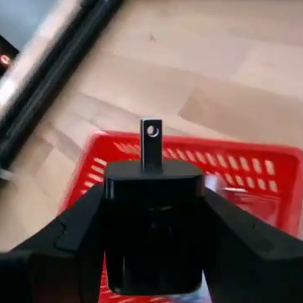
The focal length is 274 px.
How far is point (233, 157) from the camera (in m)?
0.161
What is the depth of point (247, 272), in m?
0.063
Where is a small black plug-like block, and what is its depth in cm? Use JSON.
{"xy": [152, 214], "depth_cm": 8.4}
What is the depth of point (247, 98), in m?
0.225
